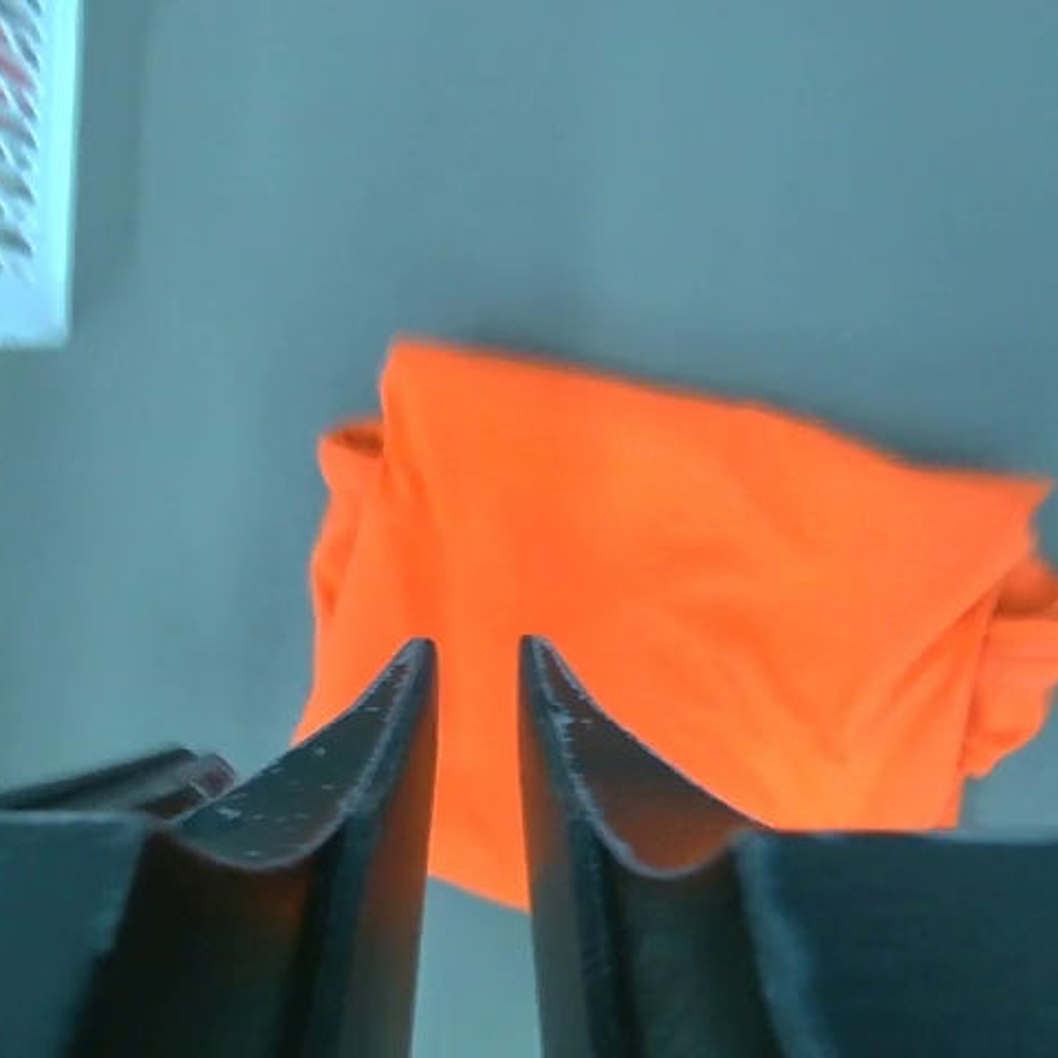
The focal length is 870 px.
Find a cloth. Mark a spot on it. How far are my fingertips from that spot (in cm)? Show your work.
Where the fingertips would meet: pixel (476, 653), depth ≈ 14.9 cm
Cloth: pixel (829, 622), depth ≈ 27.5 cm
Forward = object depth - fingertip depth = 27.5 - 14.9 = 12.6 cm
Right of the fingertips ≈ 11.0 cm
Down from the fingertips ≈ 0.7 cm
Distance = sqrt(forward^2 + right^2 + down^2) = sqrt(12.6^2 + 11.0^2 + 0.7^2) = 16.7 cm
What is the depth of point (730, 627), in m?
0.29
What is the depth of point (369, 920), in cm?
6.1
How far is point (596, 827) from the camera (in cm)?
7.1
